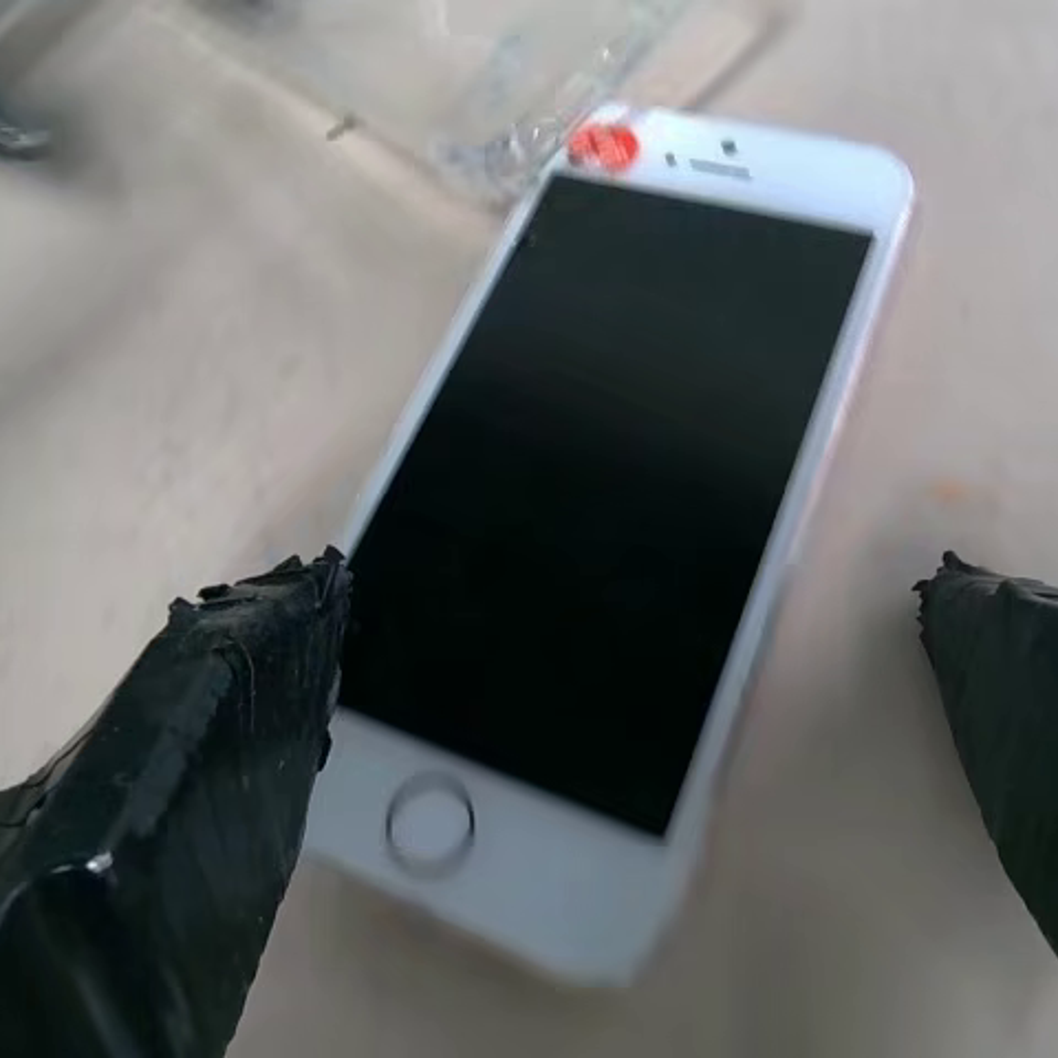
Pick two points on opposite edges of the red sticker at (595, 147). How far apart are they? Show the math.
Actual size ≈ 1.1 cm
Endpoints: (569, 147), (638, 147)
Apparent size = 638 − 569 = 69 px
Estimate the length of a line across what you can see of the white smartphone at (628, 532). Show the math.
Actual size ≈ 5.4 cm
Endpoints: (388, 452), (779, 583)
Apparent size = √((779 − 388)² + (583 − 452)²) = 412 px
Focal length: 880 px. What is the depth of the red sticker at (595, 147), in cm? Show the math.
Distance from the camera = focal length × actual size ÷ apparent size = 880 × 1.1 ÷ 69 = 14.0 cm
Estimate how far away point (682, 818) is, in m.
0.09
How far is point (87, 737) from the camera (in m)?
0.06
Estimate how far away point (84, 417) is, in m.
0.14
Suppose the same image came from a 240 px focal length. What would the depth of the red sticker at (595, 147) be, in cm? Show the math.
Distance from the camera = focal length × actual size ÷ apparent size = 240 × 1.1 ÷ 69 = 3.8 cm
